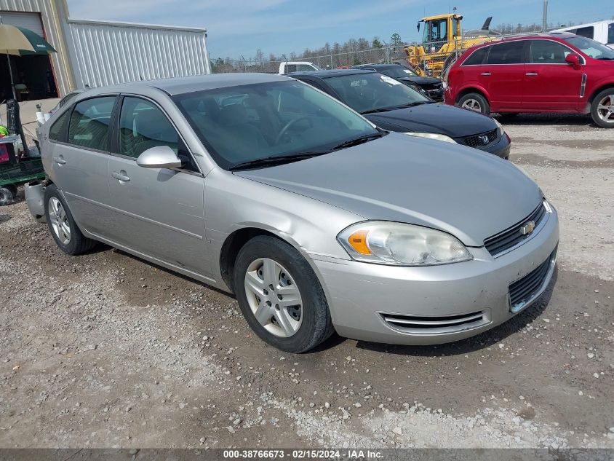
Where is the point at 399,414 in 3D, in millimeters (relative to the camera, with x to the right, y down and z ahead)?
(462, 920, 2594)

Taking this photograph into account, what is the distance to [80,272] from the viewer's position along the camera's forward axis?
482 cm

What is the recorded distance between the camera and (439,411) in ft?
8.46

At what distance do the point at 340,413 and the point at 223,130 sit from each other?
6.51 feet

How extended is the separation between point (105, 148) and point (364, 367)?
8.82ft

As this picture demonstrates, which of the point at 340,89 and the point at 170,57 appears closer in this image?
the point at 340,89

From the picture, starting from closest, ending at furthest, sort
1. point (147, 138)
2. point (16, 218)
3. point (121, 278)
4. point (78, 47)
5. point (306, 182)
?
1. point (306, 182)
2. point (147, 138)
3. point (121, 278)
4. point (16, 218)
5. point (78, 47)

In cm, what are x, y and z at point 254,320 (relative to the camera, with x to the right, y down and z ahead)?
(-33, 57, 326)

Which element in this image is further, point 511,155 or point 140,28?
point 140,28

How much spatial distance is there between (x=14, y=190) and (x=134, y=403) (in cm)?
637

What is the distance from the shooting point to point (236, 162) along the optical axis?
332 cm

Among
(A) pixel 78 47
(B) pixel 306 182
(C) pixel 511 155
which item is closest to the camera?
(B) pixel 306 182

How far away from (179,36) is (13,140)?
55.7ft

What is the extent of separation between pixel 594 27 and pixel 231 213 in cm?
1998

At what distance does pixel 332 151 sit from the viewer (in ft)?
11.8

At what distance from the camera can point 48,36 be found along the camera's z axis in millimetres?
18806

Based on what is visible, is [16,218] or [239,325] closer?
[239,325]

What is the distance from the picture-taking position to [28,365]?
10.9ft

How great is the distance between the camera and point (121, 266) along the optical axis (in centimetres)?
485

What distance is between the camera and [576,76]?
9.75 metres

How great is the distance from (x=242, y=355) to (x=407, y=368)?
101cm

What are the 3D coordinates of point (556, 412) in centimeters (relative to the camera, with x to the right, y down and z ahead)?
(121, 88, 250)

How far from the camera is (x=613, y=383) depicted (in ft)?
8.69
